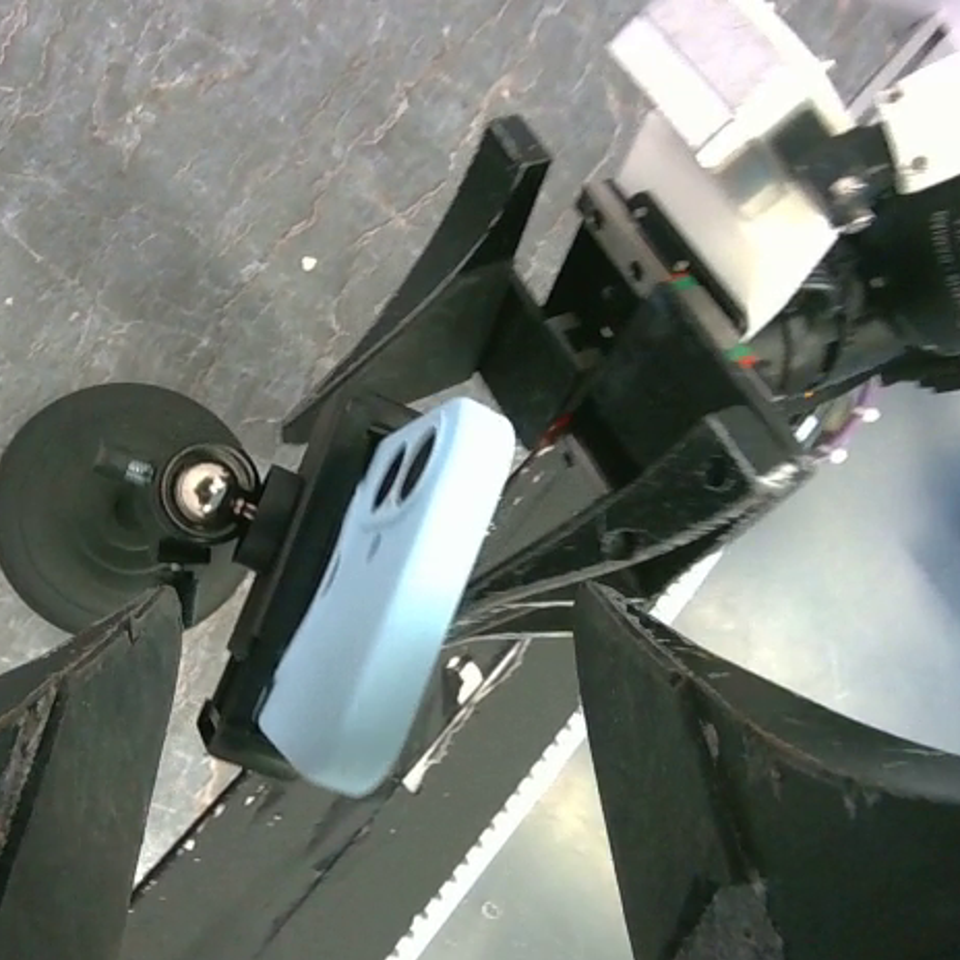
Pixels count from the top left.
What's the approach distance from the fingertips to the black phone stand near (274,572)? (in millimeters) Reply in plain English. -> 31 mm in the pointing direction.
